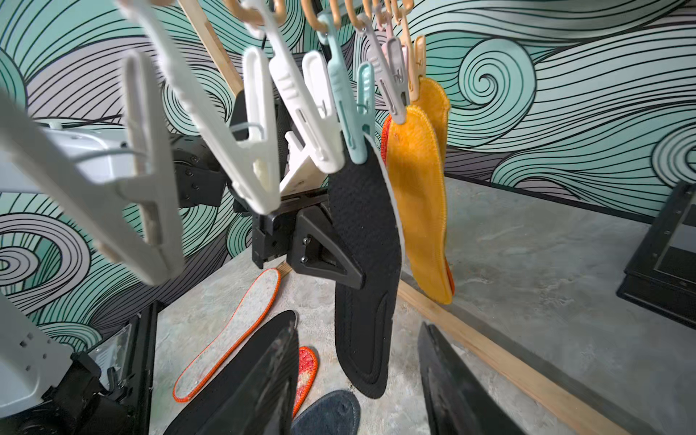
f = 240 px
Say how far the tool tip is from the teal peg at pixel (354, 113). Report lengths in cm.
12.0 cm.

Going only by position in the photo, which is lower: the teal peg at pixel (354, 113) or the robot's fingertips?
The robot's fingertips.

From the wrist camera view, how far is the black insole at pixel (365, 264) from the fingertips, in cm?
9.9 cm.

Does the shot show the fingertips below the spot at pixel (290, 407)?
No.

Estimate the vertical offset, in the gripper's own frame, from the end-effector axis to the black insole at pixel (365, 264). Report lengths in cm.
Down 3.0 cm.

